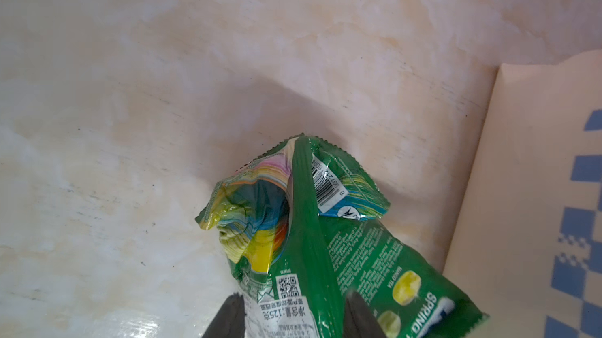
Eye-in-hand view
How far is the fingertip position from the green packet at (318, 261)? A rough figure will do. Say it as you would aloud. One inch
